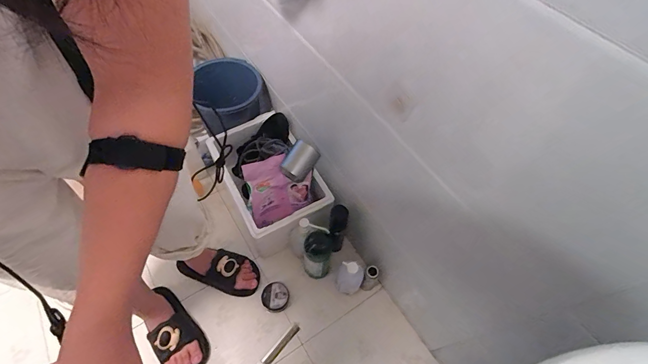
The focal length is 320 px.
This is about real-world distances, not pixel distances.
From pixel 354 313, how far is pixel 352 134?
1.728ft

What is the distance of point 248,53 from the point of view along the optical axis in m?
1.148

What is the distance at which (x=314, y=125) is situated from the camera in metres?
0.977

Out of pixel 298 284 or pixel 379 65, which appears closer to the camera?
pixel 379 65

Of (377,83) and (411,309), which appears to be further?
(411,309)

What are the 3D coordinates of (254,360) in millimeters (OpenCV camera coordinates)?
(-194, 496, 897)

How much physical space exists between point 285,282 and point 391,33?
76.8 centimetres

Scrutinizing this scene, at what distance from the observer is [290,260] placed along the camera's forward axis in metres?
1.041

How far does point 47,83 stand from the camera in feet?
1.098

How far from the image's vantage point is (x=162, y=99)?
0.282 metres

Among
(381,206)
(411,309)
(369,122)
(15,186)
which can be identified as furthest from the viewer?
(411,309)

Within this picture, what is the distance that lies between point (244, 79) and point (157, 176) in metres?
0.953

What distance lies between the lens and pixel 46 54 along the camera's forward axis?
0.322 m

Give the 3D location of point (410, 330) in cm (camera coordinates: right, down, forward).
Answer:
(25.2, 43.5, 94.4)

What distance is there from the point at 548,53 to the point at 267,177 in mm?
688

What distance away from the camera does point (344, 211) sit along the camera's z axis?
0.937 meters

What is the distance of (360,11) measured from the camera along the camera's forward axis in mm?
628

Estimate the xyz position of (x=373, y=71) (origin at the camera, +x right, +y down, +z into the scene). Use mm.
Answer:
(98, -221, 643)

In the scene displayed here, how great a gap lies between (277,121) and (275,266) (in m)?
0.490

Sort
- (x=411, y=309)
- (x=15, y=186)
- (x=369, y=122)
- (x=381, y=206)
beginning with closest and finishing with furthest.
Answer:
(x=15, y=186)
(x=369, y=122)
(x=381, y=206)
(x=411, y=309)

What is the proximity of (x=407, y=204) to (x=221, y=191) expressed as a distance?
70.7 centimetres

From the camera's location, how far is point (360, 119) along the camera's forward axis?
2.359 ft
